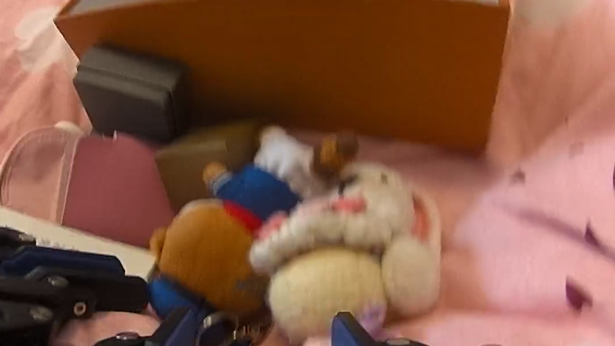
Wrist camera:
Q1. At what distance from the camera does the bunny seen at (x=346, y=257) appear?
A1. 17.9 cm.

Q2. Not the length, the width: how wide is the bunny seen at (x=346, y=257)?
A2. 6.4 cm.

